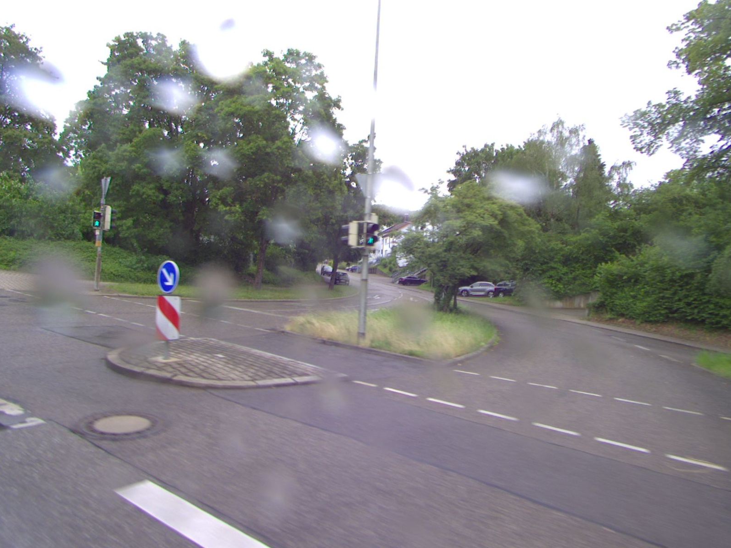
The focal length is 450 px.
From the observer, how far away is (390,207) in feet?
129

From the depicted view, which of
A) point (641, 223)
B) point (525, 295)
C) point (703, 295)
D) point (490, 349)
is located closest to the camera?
point (490, 349)

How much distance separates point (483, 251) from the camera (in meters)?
19.9

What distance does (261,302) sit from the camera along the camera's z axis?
73.2 ft

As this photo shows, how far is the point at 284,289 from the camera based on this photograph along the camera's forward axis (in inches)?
1270

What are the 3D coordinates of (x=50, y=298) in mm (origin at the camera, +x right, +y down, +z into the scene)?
(-9158, 692, 13100)

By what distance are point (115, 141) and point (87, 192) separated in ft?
11.1

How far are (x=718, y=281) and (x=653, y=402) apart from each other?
17.2 meters

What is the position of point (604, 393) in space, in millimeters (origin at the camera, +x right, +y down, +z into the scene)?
(4198, 2024, 7867)

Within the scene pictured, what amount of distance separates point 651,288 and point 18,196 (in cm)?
3301

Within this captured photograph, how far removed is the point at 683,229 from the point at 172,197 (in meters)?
34.1

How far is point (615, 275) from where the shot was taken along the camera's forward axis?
1089 inches

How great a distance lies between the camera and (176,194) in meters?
24.4

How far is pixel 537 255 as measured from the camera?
35.7 metres

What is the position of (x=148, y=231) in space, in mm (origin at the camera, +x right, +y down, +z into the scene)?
(-15077, -2857, 31423)

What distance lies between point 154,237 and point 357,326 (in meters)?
18.5

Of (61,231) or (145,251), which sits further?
(145,251)

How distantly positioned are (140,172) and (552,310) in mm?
28658

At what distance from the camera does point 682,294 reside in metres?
22.5

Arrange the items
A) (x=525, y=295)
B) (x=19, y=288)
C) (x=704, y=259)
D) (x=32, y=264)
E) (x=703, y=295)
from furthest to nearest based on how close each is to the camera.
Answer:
(x=525, y=295)
(x=704, y=259)
(x=703, y=295)
(x=32, y=264)
(x=19, y=288)

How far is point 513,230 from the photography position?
2002cm

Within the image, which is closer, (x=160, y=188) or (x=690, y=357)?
(x=690, y=357)

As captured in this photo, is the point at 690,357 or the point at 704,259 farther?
the point at 704,259
